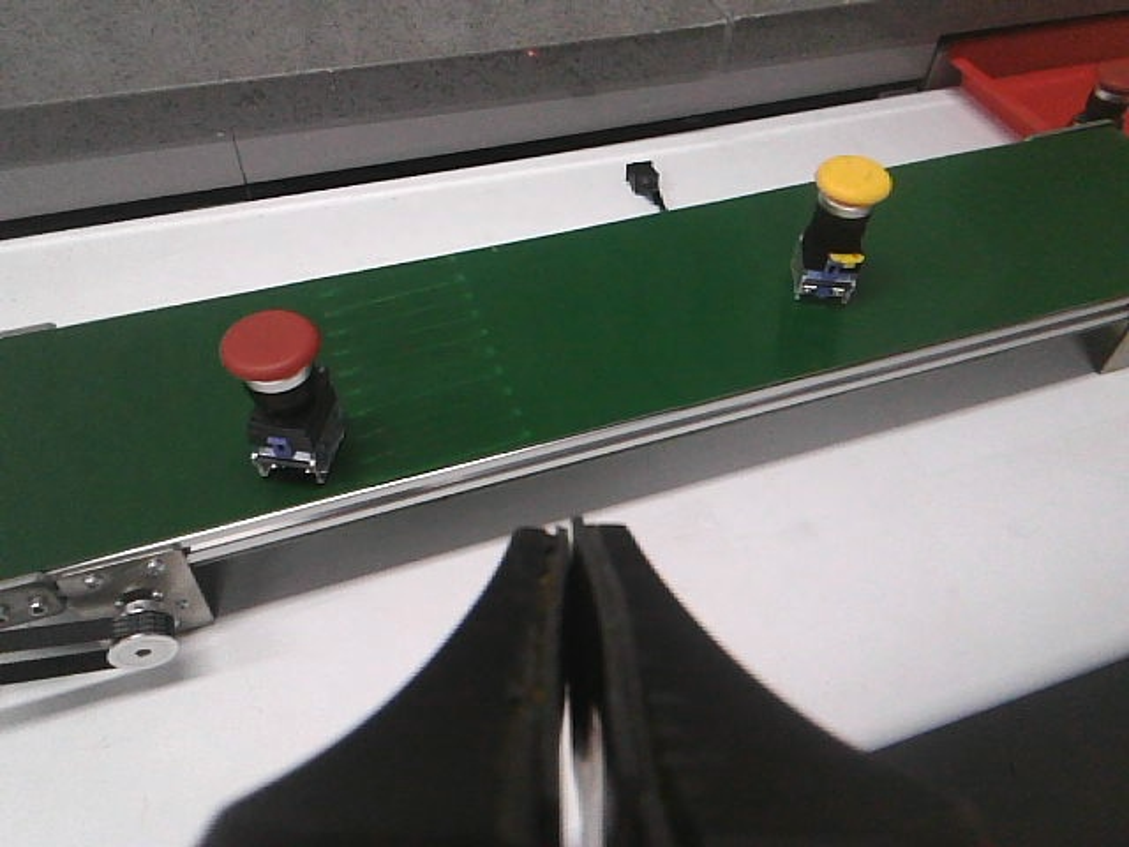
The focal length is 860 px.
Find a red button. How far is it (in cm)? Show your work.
Location: (272, 344)
Edges: (221, 344), (320, 344)
Size in pixels = 320 - 221 = 99 px
Physical size ≈ 3.8 cm
Depth = focal length · physical size / size in pixels = 860 · 3.8 / 99 = 33.0 cm
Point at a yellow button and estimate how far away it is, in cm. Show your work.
Location: (852, 180)
Edges: (817, 180), (891, 180)
Size in pixels = 891 - 817 = 74 px
Physical size ≈ 3.6 cm
Depth = focal length · physical size / size in pixels = 860 · 3.6 / 74 = 41.8 cm
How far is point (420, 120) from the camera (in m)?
0.642
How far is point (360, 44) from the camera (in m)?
0.604
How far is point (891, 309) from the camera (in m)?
0.475
